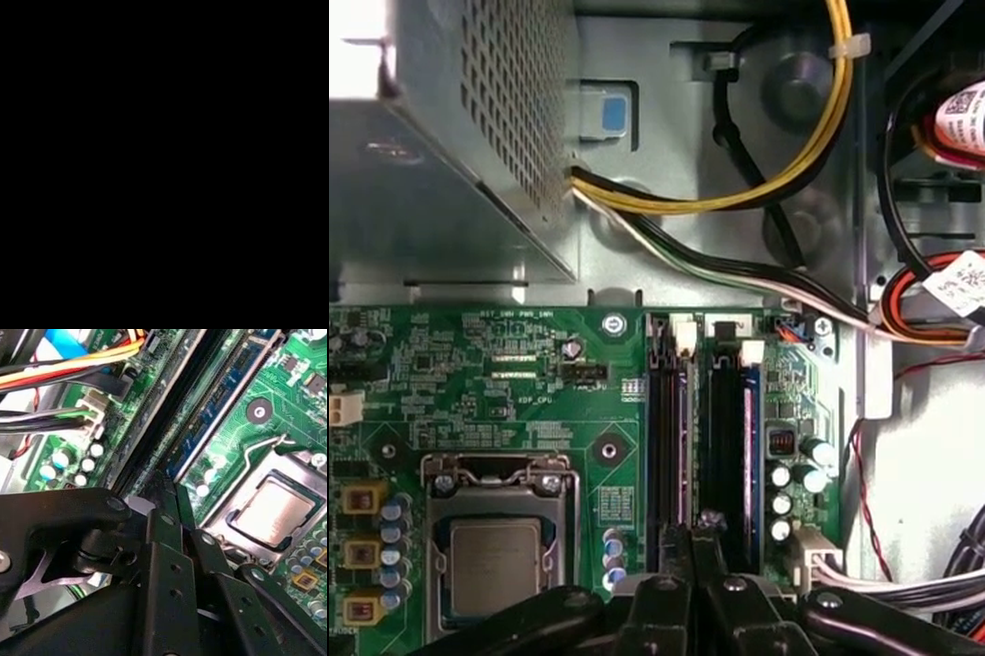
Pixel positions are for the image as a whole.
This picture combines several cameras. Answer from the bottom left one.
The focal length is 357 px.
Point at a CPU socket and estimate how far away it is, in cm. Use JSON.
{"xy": [275, 509], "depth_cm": 18.1}
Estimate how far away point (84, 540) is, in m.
0.110
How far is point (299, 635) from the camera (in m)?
0.102
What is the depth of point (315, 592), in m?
0.215
